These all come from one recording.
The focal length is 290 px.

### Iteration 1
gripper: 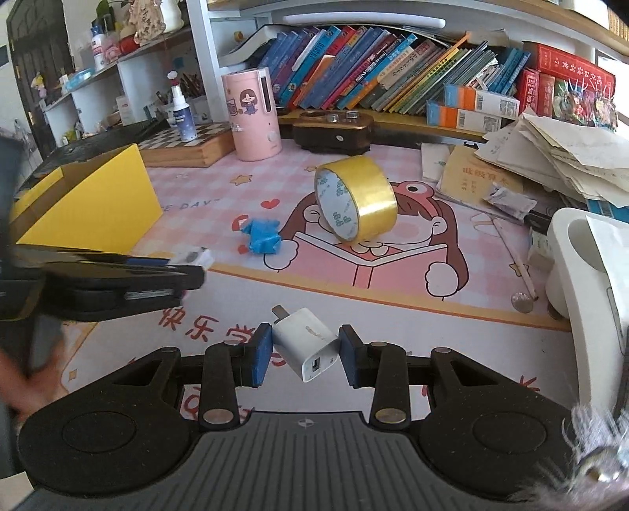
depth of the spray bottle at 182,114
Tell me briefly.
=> Roughly 18.5 inches.
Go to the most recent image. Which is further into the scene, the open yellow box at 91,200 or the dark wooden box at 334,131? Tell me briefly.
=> Looks like the dark wooden box.
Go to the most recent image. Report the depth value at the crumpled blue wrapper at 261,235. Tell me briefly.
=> About 11.4 inches.

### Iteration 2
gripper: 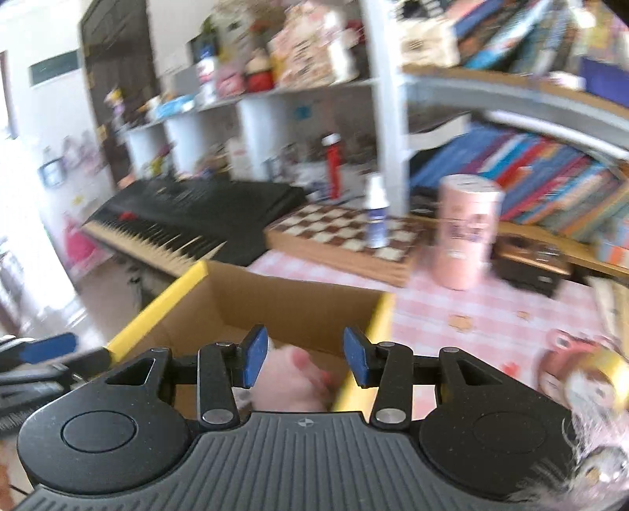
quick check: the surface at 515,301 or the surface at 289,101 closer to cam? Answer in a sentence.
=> The surface at 515,301 sits closer.
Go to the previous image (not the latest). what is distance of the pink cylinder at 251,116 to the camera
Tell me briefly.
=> 17.3 inches or so.
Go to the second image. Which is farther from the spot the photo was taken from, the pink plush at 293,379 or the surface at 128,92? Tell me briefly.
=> Probably the surface at 128,92.

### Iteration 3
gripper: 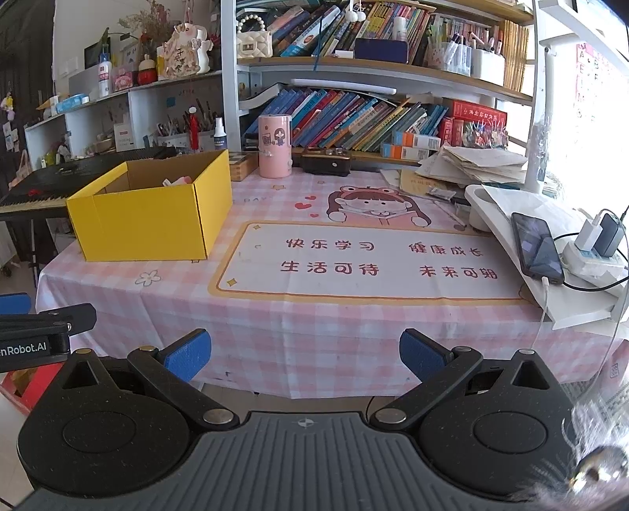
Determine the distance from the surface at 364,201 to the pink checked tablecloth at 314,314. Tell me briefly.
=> Estimated: 13.9 inches.
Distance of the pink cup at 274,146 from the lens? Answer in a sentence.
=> It's about 27.0 inches away.
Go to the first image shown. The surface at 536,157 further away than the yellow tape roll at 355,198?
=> Yes
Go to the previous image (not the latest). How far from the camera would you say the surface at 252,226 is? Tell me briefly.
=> Approximately 23.8 inches.
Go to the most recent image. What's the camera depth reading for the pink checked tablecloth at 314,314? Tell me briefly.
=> Maybe 13.0 inches.
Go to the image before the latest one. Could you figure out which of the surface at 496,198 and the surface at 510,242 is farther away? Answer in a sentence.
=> The surface at 510,242 is farther.
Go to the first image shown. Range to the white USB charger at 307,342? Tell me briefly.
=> Roughly 5.0 inches from the viewpoint.
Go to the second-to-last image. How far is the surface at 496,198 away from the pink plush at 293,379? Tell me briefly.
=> About 13.4 inches.
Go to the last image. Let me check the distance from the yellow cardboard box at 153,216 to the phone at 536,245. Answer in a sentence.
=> They're about 22.4 inches apart.
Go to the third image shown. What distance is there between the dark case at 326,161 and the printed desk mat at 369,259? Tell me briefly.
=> About 16.1 inches apart.
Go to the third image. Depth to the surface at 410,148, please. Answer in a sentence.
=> It's roughly 30.7 inches from the lens.
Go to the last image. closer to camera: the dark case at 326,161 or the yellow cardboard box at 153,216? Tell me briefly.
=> the yellow cardboard box
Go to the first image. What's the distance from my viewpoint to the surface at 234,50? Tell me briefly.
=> Maybe 19.9 inches.
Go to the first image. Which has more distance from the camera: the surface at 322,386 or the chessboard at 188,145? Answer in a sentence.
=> The chessboard at 188,145 is more distant.
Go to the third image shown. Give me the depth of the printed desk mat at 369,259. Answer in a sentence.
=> It's 16.7 inches away.
